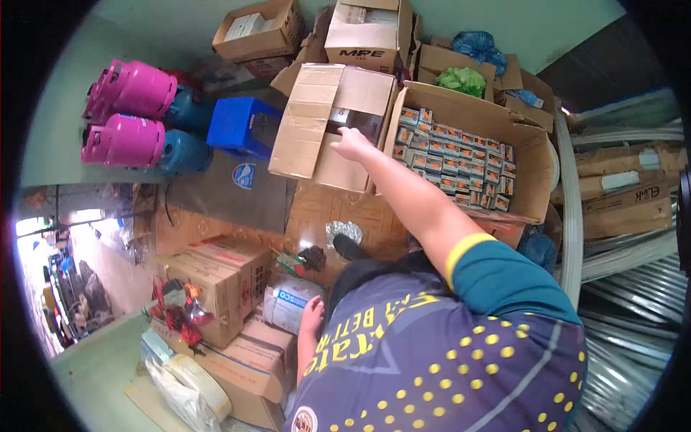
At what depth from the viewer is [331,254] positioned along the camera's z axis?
1470 mm

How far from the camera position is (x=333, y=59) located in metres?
0.773

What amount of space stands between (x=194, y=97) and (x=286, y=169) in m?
1.178

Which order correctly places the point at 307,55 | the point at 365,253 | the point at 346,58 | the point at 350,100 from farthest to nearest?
the point at 365,253 > the point at 307,55 > the point at 346,58 > the point at 350,100

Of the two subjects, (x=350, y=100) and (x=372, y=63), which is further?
(x=372, y=63)

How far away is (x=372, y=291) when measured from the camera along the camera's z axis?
404 millimetres

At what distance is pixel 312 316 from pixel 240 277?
2.152ft

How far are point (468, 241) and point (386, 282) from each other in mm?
208

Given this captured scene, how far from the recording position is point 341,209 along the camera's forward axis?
4.788ft

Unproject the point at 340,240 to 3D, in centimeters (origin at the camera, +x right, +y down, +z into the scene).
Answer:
(-10.9, 12.0, 145.4)

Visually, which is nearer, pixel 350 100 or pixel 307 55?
pixel 350 100

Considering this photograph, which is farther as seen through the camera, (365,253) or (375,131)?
(365,253)

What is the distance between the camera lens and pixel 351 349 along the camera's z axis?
0.270m

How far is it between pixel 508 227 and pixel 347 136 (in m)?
0.853

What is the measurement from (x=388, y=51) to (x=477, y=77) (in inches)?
21.71

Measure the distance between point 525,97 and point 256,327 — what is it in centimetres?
236.2

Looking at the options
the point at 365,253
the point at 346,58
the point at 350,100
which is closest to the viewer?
the point at 350,100

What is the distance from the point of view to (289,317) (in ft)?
3.818

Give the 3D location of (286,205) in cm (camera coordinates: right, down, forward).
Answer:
(-48.6, -11.2, 145.5)

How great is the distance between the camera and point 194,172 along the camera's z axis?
1.413 meters

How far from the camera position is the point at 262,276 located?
53.69 inches

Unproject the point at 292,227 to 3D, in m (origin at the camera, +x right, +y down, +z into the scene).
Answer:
(-0.447, 0.041, 1.472)

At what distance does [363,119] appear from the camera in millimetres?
815
